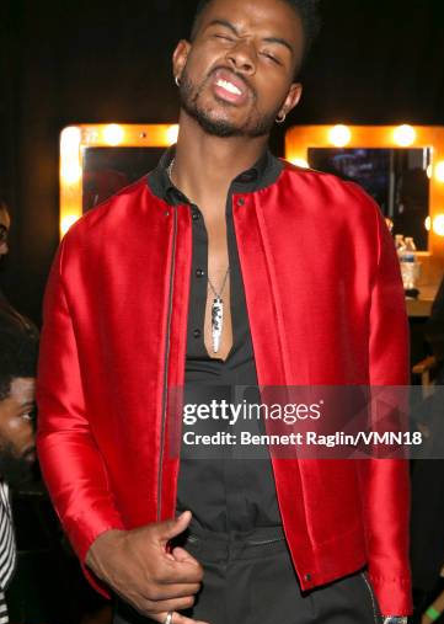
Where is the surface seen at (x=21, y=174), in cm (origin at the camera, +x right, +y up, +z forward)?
(-108, 74, 519)

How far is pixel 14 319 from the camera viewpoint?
13.6ft

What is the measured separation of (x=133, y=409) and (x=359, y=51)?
395 centimetres

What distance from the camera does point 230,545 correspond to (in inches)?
58.1

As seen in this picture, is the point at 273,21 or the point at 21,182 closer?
the point at 273,21

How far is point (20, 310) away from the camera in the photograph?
5.20m

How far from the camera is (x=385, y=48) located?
507 cm

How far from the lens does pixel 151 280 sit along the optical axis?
1561 millimetres

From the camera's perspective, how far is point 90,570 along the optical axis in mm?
1505

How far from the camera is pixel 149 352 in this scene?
5.01ft

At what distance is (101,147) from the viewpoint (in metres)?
5.24

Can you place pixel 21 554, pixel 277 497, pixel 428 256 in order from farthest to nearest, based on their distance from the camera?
pixel 428 256 → pixel 21 554 → pixel 277 497

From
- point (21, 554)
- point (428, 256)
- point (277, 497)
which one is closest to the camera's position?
point (277, 497)

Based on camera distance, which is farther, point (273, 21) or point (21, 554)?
point (21, 554)

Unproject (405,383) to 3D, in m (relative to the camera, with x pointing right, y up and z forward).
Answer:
(0.31, -0.12, 1.64)

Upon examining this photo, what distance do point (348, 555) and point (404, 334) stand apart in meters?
0.36

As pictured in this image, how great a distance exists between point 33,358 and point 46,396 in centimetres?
102

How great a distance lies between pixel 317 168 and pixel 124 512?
397 cm

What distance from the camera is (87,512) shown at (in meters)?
1.49

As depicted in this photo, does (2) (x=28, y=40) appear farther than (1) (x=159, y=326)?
Yes

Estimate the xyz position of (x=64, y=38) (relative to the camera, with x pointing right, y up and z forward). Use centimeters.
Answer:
(-83, 143, 506)

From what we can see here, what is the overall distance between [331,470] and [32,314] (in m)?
3.87

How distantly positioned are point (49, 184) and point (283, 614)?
4075 mm
